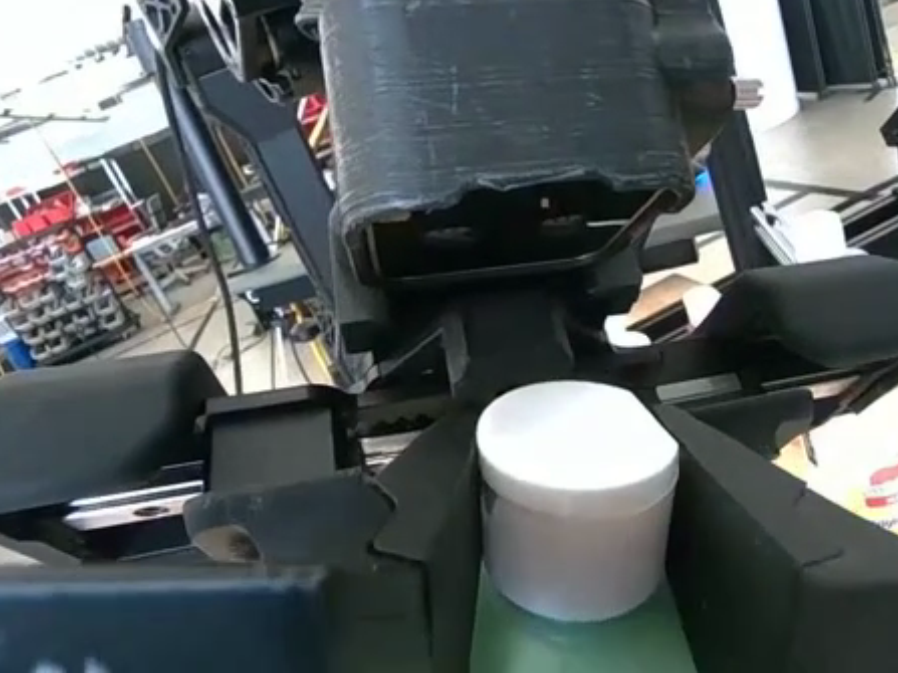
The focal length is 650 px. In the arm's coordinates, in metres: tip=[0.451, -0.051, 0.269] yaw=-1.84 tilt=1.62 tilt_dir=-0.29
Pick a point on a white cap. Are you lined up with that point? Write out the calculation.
White cap: at (575, 444)
Spot straight below the gripper: (568, 430)
Error right in the picture ≈ 0.002 m
Error up in the picture ≈ -0.020 m
Picture right, in the arm's axes = (cos(yaw), sin(yaw)) = (cos(-1.84), sin(-1.84)) = (-0.266, -0.964)
Picture up, in the arm's axes = (-sin(yaw), cos(yaw)) = (0.964, -0.266)
Move = error right * picture right + error up * picture up = 0.002 * (-0.266, -0.964) + (-0.020) * (0.964, -0.266) = (-0.020, 0.003) m
Target = tip + move = (0.451, -0.051) + (-0.020, 0.003) = (0.431, -0.048) m
Length of the move = sqrt((-0.020)^2 + 0.003^2) = 0.02022 m
Lined up (within 0.02 m)? 0.02022 >= 0.02, so no
